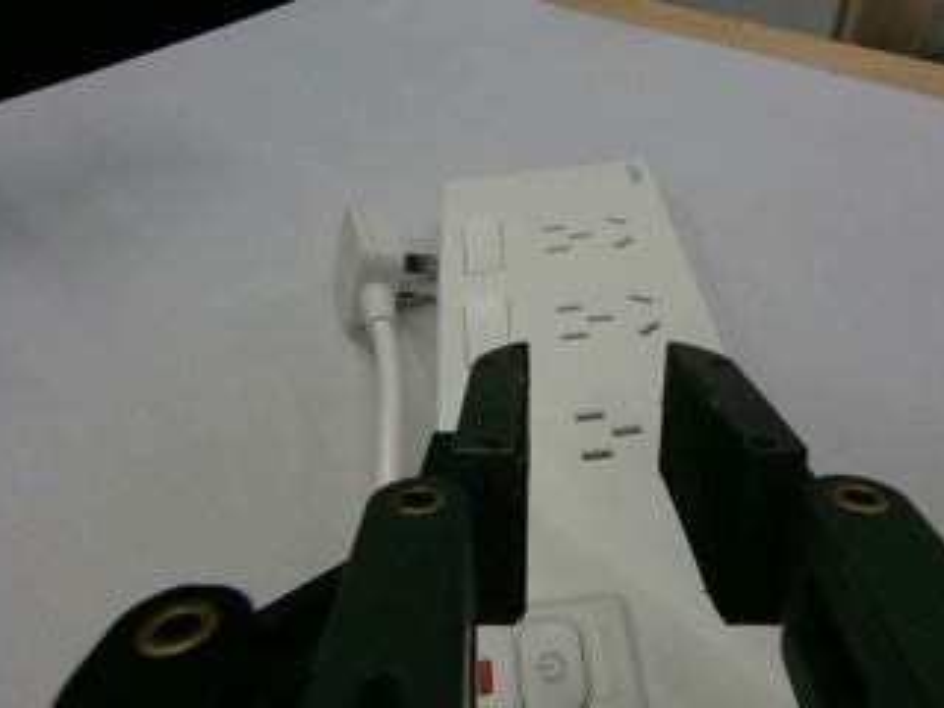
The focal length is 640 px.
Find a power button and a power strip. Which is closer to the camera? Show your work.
Power button: at (550, 641), depth ≈ 13.1 cm
Power strip: at (567, 278), depth ≈ 21.3 cm
Compare the depths: 13.1 < 21.3
Closer to the camera: power button
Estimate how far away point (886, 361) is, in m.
0.212
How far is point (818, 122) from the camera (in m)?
0.323
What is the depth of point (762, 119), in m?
0.329
